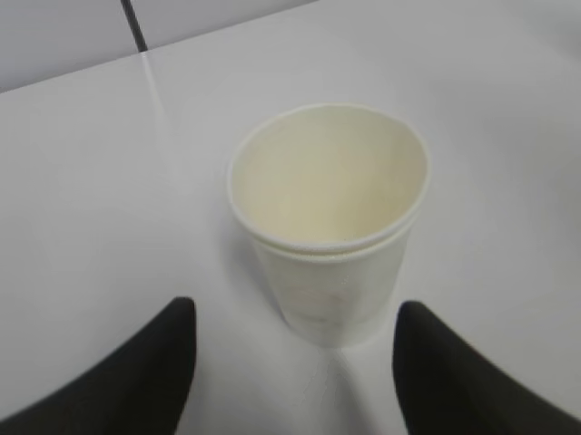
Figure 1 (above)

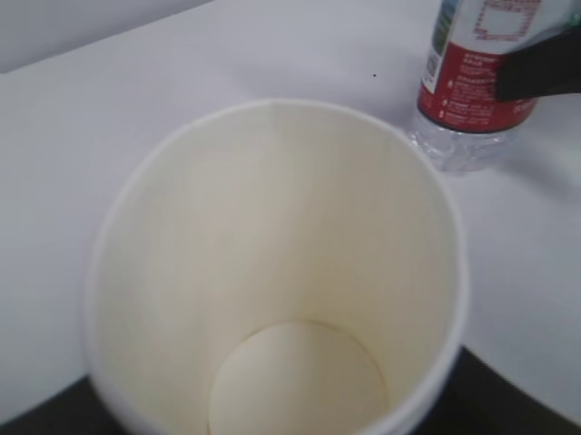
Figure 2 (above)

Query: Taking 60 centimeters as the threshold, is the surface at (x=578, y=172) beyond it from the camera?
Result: No.
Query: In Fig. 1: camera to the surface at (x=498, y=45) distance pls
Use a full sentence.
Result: The surface at (x=498, y=45) sits 38.3 centimeters from the camera.
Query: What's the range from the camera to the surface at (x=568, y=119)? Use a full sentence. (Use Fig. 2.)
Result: From the lens, the surface at (x=568, y=119) is about 32.2 centimeters away.
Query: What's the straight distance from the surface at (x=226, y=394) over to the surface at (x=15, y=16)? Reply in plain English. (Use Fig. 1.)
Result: Straight-line distance, the surface at (x=226, y=394) to the surface at (x=15, y=16): 36.6 centimeters.
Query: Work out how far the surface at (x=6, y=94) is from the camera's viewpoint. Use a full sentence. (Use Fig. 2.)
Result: The range from the camera to the surface at (x=6, y=94) is 34.6 centimeters.
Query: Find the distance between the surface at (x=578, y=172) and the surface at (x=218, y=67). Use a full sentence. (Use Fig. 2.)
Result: From the surface at (x=578, y=172) to the surface at (x=218, y=67) it is 27.7 centimeters.
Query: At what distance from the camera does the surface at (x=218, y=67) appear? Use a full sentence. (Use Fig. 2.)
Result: Judging by eye, the surface at (x=218, y=67) is 37.8 centimeters from the camera.
